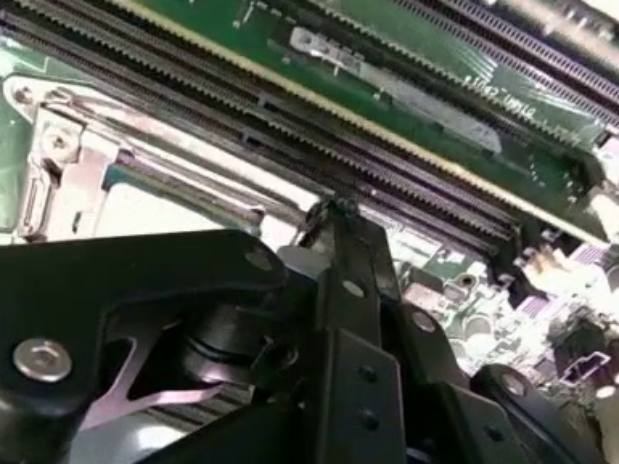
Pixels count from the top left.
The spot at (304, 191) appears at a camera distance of 0.165 meters.
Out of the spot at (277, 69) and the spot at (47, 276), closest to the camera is the spot at (47, 276).
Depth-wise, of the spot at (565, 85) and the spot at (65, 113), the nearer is the spot at (565, 85).
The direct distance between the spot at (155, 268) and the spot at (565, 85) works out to 0.091 meters.
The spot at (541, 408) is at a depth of 0.118 meters.
